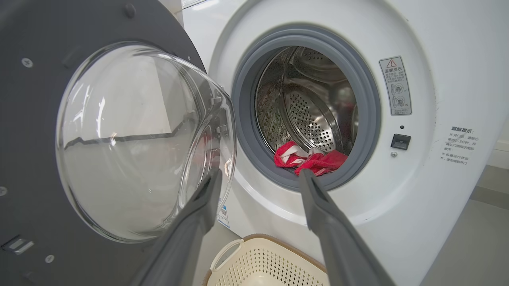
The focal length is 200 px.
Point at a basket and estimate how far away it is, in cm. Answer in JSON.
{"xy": [270, 266], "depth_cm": 58.9}
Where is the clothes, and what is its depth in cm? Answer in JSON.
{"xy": [314, 161], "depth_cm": 48.9}
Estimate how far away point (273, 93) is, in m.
0.76
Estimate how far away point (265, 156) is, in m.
0.55
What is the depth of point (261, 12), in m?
0.36
